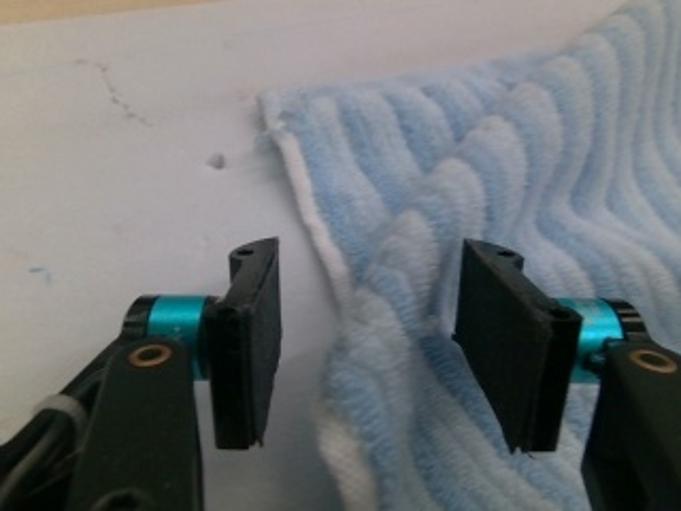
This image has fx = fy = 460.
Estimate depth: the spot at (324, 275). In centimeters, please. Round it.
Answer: approx. 13 centimeters
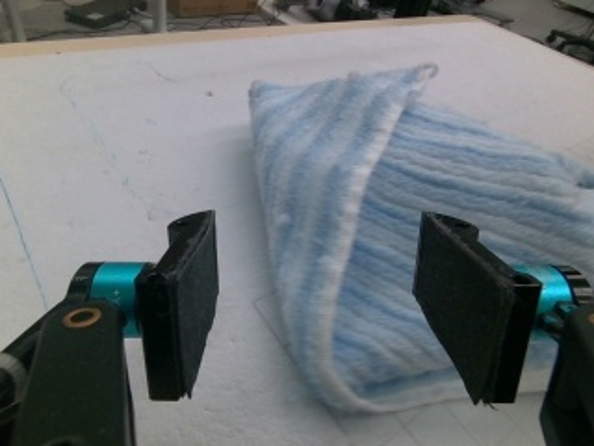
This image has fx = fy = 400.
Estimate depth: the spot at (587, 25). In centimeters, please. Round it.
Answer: approx. 328 centimeters
